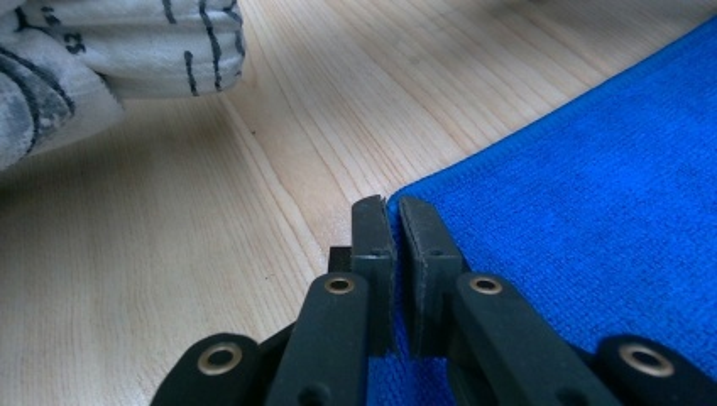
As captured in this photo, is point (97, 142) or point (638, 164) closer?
point (638, 164)

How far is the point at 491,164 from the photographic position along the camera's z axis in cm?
12.6

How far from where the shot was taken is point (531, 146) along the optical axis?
5.12 inches

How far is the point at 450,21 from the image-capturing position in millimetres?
184

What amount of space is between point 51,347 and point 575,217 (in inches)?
6.71

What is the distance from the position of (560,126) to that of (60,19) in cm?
16.7

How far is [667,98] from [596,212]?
0.069m

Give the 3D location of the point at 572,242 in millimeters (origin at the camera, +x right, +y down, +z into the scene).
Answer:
(59, 11, 100)

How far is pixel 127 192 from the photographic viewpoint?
5.86 inches

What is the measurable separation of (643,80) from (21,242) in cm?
25.4

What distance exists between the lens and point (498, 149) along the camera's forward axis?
0.445 ft

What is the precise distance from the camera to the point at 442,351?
0.076 metres

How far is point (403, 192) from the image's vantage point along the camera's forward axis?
0.131 meters

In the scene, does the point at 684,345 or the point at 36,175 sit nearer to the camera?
the point at 684,345

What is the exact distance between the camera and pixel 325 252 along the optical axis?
12.8cm

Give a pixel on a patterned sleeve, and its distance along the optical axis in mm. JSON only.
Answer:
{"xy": [109, 51], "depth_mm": 113}

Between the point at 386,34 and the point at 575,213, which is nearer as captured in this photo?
the point at 575,213

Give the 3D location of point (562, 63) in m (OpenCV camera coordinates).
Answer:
(0.091, -0.062, 0.163)
